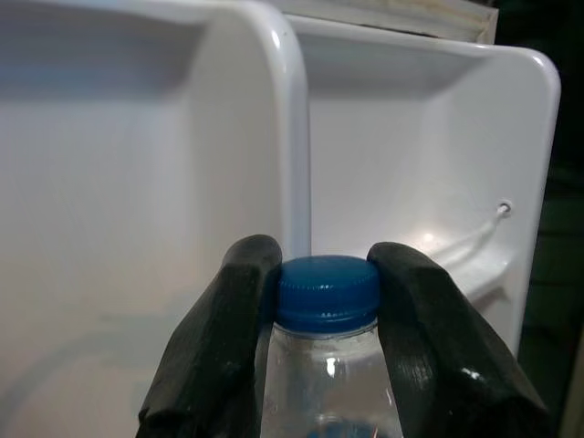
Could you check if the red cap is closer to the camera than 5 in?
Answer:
I can't tell, because I don't see any red cap.
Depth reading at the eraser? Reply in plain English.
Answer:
I can't spot any eraser.
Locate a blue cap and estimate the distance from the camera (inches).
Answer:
(x=326, y=290), 3.3 in
